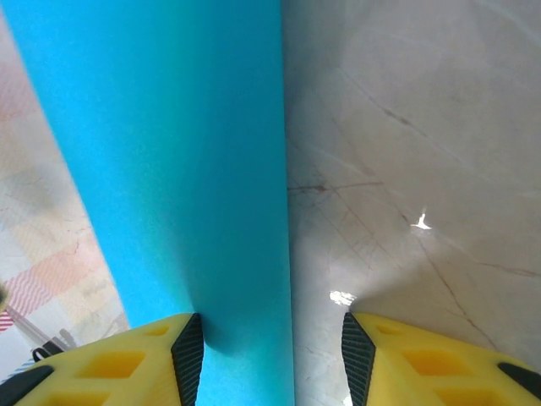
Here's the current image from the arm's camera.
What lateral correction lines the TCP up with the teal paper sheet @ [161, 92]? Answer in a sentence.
The lateral shift required before the jaws line up with the teal paper sheet @ [161, 92] is 0.026 m left.
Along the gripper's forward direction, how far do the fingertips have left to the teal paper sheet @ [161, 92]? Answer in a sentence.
The approach depth from the fingertips to the teal paper sheet @ [161, 92] is about 0.013 m.
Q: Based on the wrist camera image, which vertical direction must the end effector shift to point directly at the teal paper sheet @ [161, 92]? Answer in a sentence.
Aiming the end effector at the teal paper sheet @ [161, 92] requires, in the camera image, a move up.
